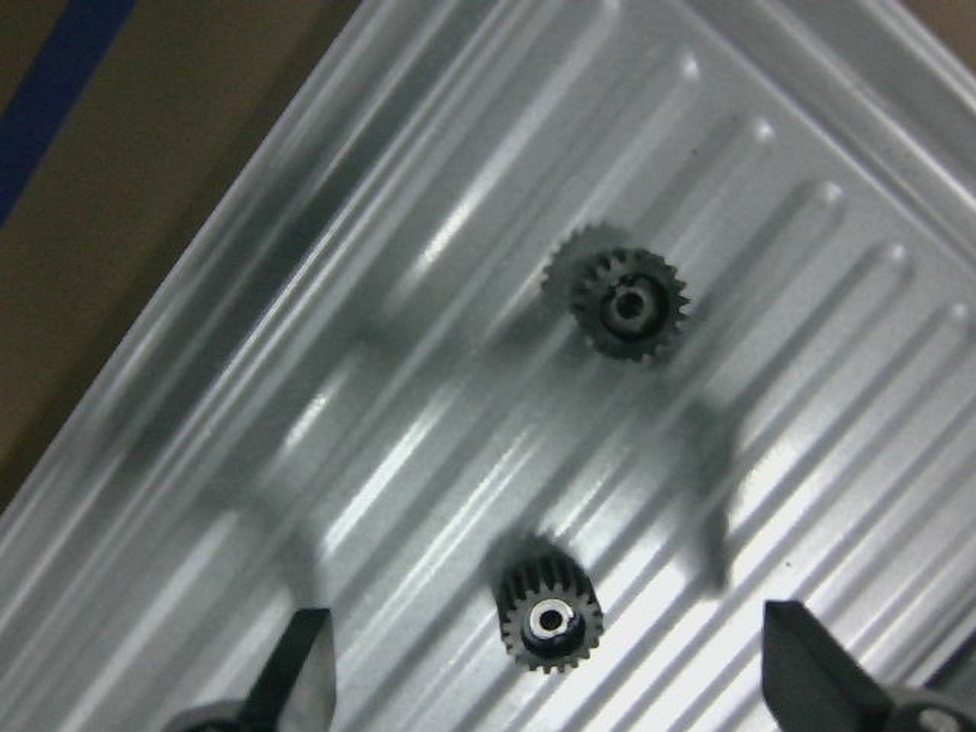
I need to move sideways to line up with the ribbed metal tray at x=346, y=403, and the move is 0.04 m left.
